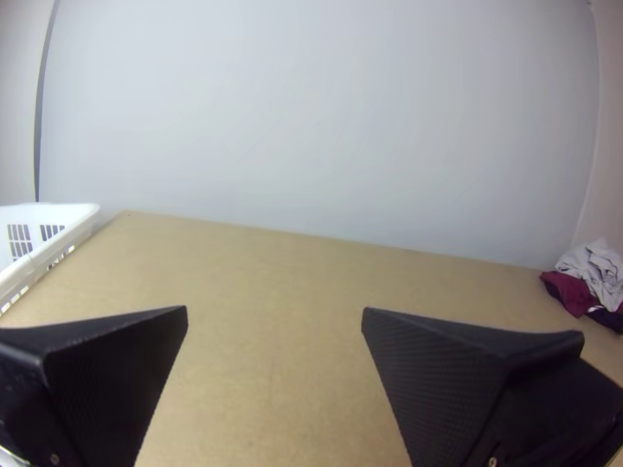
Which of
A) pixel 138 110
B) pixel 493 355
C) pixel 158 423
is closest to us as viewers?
pixel 493 355

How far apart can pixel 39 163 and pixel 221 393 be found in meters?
0.797

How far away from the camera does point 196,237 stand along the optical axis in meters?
0.440

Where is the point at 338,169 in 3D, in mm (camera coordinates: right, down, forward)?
(63, -142, 657)

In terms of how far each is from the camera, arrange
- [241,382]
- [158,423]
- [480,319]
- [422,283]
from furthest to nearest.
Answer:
1. [422,283]
2. [480,319]
3. [241,382]
4. [158,423]

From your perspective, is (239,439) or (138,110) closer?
(239,439)

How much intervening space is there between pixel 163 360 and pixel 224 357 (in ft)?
0.557

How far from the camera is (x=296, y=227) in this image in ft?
2.276

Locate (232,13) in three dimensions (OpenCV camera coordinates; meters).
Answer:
(-0.152, -0.478, 0.499)

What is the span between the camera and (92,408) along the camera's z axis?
0.043 meters

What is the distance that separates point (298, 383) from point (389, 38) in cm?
68.3

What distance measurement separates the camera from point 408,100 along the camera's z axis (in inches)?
24.24

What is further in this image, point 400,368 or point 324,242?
point 324,242

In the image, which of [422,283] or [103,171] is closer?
[422,283]

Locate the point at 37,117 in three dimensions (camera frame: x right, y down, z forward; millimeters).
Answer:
(-704, -320, 488)

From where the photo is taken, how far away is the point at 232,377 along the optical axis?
21.6 cm

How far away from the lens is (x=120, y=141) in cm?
56.1

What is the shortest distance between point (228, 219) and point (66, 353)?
2.113 ft

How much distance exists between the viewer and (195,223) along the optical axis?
0.488m

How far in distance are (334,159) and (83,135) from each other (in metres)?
0.609

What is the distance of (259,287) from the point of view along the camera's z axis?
352mm

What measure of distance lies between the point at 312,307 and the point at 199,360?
151 millimetres

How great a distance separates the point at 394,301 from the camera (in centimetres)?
39.3
